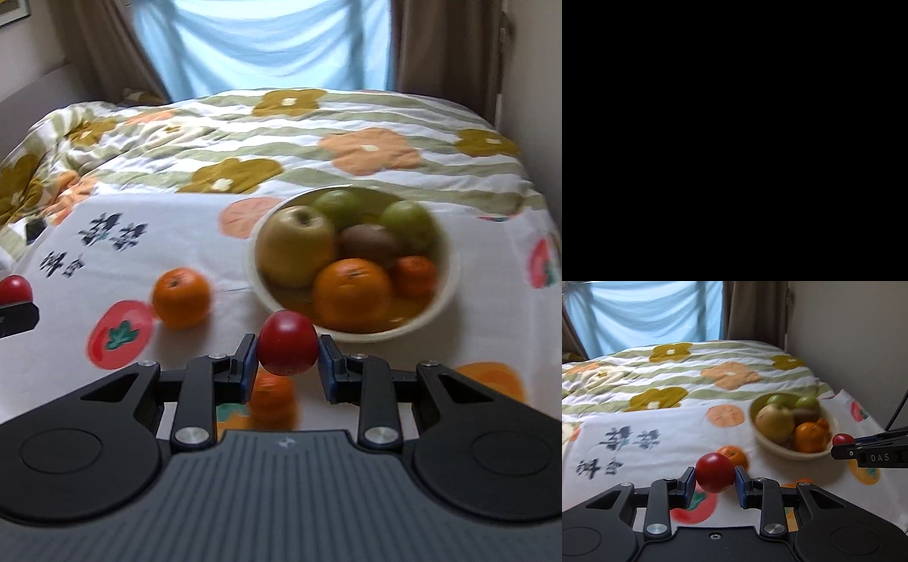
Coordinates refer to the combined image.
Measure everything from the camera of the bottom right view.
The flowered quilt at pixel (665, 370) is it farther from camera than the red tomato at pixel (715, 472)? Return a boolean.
true
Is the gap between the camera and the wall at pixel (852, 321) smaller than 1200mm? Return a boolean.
true
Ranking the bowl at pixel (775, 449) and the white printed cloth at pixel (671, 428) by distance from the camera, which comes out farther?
white printed cloth
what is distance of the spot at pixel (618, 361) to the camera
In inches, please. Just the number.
41.9
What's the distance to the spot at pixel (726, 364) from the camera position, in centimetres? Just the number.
107.7
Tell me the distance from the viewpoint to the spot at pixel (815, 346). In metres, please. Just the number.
1.215
